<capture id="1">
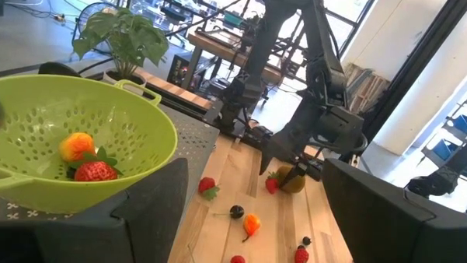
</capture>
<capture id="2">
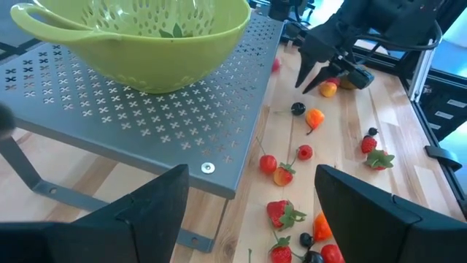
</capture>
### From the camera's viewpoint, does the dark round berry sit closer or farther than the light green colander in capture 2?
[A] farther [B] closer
[A]

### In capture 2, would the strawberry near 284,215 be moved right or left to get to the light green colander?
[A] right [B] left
[B]

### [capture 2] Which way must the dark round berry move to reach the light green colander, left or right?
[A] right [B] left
[B]

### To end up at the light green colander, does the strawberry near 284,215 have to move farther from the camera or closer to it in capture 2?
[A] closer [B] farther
[A]

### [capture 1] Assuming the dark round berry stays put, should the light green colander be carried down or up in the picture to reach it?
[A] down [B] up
[A]

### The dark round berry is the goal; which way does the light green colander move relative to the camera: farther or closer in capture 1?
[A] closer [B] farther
[B]

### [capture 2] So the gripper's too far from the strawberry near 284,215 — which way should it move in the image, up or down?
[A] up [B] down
[B]

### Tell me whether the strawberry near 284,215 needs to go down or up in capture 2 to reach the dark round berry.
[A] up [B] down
[A]

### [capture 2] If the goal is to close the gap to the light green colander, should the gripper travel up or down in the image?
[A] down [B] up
[B]

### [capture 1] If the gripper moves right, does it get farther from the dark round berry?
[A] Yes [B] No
[A]

